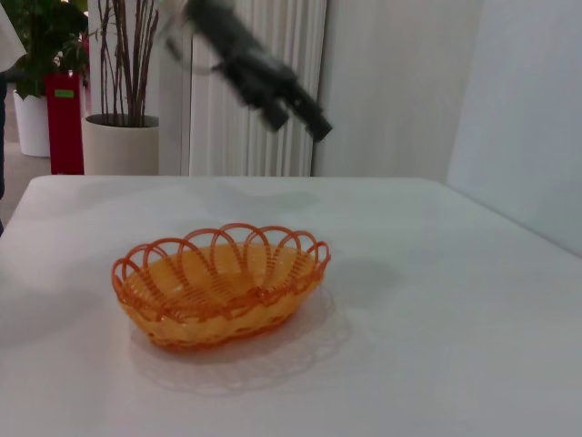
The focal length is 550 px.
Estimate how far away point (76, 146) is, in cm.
268.8
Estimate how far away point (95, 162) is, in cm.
212.6
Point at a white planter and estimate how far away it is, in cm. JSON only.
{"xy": [31, 109], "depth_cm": 284.2}
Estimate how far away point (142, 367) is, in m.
0.352
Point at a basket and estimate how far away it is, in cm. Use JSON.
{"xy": [206, 296], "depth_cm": 43.1}
